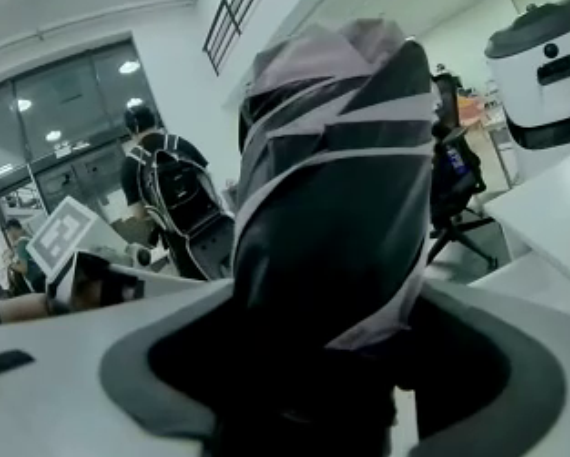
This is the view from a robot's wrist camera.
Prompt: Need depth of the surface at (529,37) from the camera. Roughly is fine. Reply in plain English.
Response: Looking through the camera, the surface at (529,37) is about 0.6 m away.

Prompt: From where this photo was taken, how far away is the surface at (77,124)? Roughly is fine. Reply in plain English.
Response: The estimated depth of the surface at (77,124) from the camera is 4.0 m.

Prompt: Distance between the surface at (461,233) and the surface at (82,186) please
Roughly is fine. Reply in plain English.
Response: Going straight from the surface at (461,233) to the surface at (82,186) covers 5.4 m.

